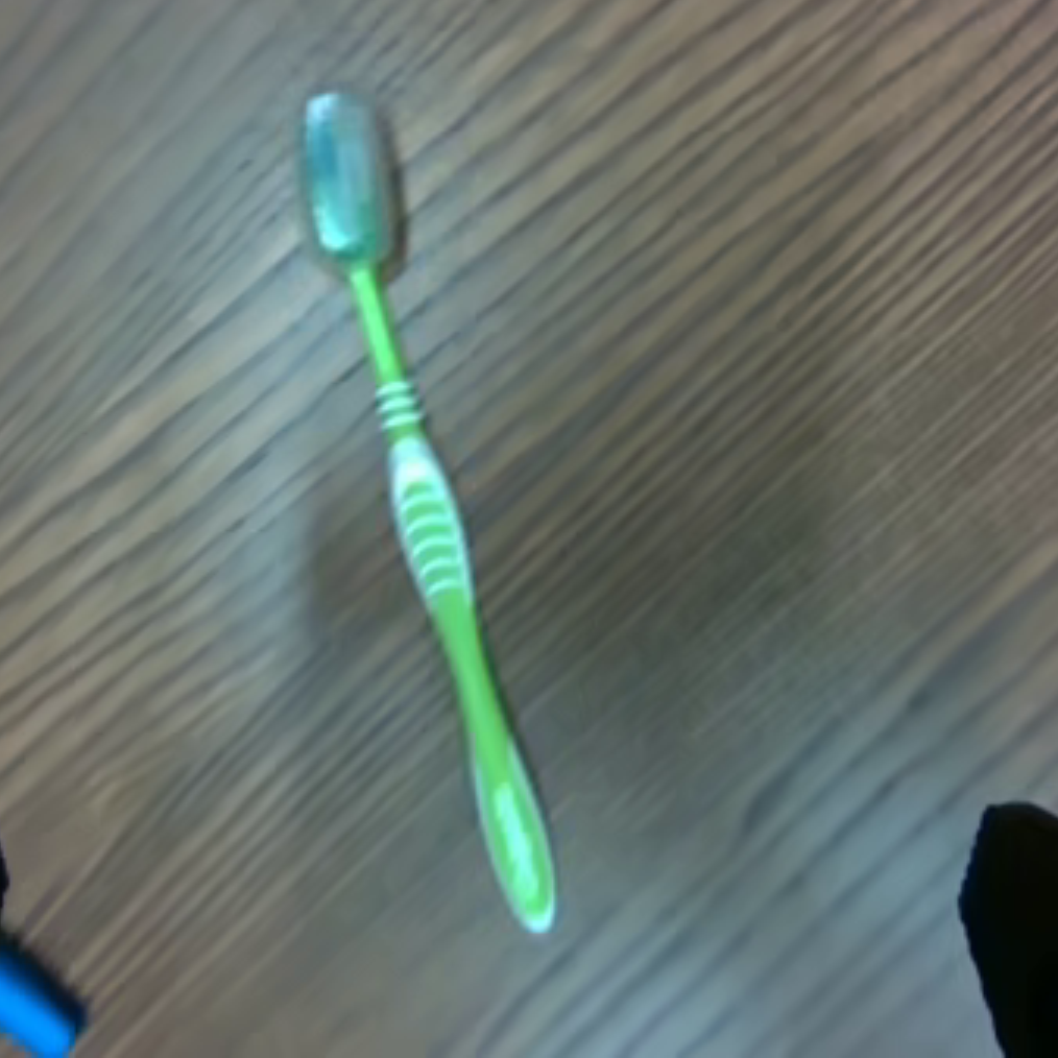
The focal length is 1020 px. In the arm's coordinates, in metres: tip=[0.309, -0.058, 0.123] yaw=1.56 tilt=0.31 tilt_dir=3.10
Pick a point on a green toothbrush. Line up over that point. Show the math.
Green toothbrush: pixel (345, 176)
Going straight down, the gripper lands at: (463, 576)
Offset right in the image ≈ -0.025 m
Offset up in the image ≈ 0.087 m
Image right, in the arm's axes = (cos(yaw), sin(yaw)) = (cos(1.56), sin(1.56)) = (0.011, 1.000)
Image up, in the arm's axes = (-sin(yaw), cos(yaw)) = (-1.000, 0.011)
Move = offset right × image right + offset up × image up = -0.025 × (0.011, 1.000) + 0.087 × (-1.000, 0.011) = (-0.087, -0.024) m
New position = tip + move = (0.309, -0.058) + (-0.087, -0.024) = (0.222, -0.082) m
Distance to move = √((-0.087)² + (-0.024)²) = 0.090 m
Lined up to begin with (within 0.02 m)? 0.090 ≥ 0.02, so no
